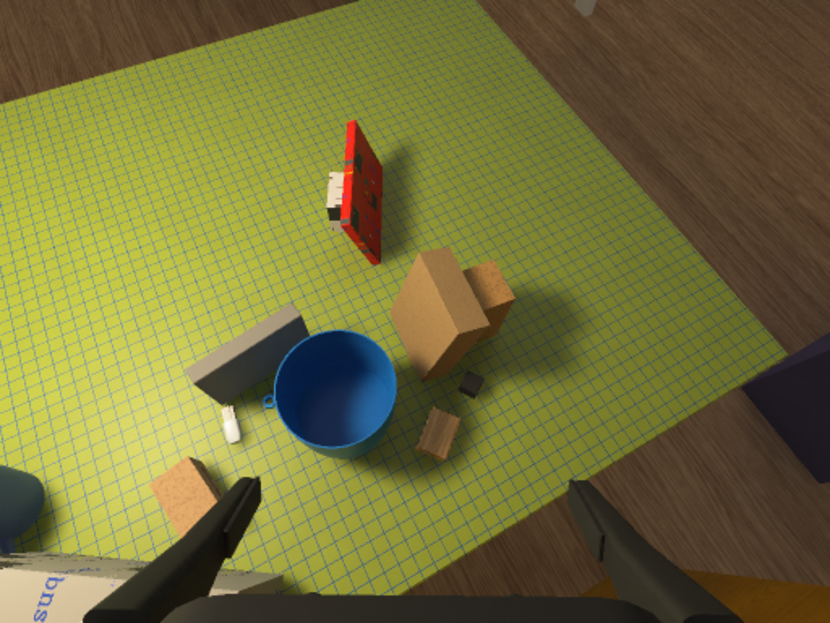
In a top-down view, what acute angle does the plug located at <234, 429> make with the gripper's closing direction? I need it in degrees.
67°.
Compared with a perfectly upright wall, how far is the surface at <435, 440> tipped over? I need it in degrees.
90°.
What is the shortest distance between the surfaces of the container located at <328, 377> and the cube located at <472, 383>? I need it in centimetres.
7.2 centimeters.
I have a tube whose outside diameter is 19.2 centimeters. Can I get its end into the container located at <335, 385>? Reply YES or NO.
NO.
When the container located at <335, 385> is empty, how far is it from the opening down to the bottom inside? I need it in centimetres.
9.0 centimeters.
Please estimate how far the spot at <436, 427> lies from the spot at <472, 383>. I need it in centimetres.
6.2 centimeters.
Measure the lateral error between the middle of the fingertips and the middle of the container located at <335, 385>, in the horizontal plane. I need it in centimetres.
12.5 centimeters.
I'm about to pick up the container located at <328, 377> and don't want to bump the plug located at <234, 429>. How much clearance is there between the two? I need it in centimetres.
5.5 centimeters.
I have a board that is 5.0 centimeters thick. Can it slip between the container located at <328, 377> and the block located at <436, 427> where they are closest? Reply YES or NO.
NO.
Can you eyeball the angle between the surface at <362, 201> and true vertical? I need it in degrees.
21°.
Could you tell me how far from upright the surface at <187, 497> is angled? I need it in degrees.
90°.
